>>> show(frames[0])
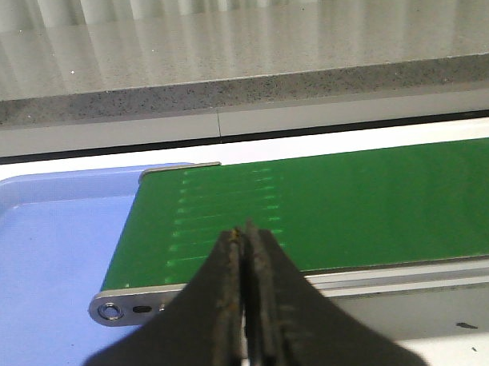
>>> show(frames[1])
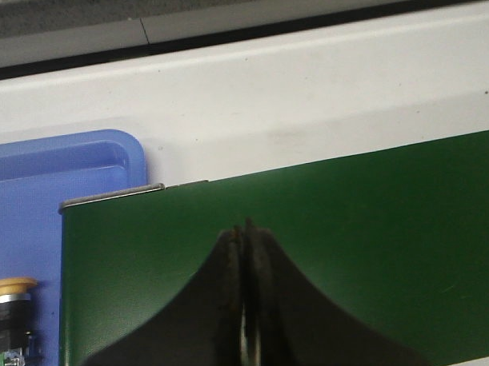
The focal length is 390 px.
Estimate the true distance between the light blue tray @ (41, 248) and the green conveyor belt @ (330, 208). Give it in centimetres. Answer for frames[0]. The vector from the light blue tray @ (41, 248) to the green conveyor belt @ (330, 208) has a length of 29.0cm.
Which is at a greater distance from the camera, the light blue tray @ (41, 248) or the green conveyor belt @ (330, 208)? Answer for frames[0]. Out of the light blue tray @ (41, 248) and the green conveyor belt @ (330, 208), the one further from the camera is the light blue tray.
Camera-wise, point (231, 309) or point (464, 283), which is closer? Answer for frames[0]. The nearer to the camera, of point (231, 309) and point (464, 283), is point (231, 309).
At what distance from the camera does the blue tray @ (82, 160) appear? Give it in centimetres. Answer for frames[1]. The blue tray @ (82, 160) has a depth from the camera of 36.6cm.
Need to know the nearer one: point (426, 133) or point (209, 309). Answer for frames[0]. Of point (426, 133) and point (209, 309), nearest the camera position is point (209, 309).
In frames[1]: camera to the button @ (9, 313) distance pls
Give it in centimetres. The button @ (9, 313) sits 30.1cm from the camera.
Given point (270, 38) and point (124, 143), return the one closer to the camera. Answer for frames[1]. Between point (124, 143) and point (270, 38), the nearer to the camera turns out to be point (124, 143).
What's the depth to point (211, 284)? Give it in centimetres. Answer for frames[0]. The camera sees point (211, 284) at a depth of 8.6cm.
